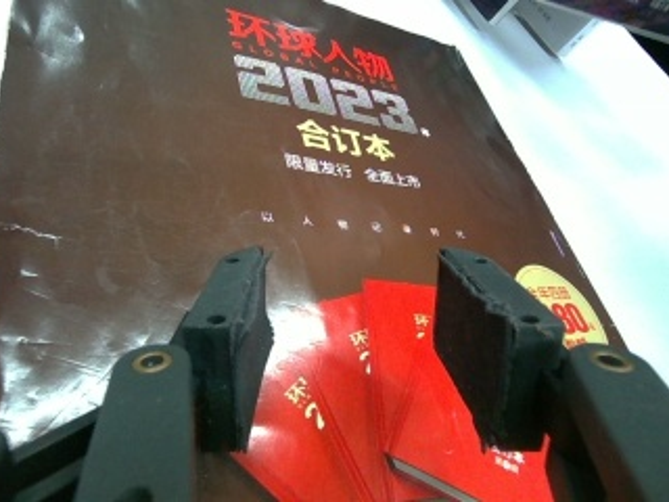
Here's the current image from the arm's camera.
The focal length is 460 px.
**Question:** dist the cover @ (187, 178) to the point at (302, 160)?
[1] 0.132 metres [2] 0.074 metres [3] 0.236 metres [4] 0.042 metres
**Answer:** [4] 0.042 metres

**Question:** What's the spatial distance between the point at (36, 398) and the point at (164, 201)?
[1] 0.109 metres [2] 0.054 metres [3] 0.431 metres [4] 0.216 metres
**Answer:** [2] 0.054 metres

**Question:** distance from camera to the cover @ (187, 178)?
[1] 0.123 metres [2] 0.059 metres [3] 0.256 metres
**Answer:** [1] 0.123 metres

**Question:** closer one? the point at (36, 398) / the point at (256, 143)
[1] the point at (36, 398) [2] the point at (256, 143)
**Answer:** [1] the point at (36, 398)

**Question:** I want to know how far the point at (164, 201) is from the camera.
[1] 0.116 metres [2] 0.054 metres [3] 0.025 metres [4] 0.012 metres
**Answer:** [1] 0.116 metres

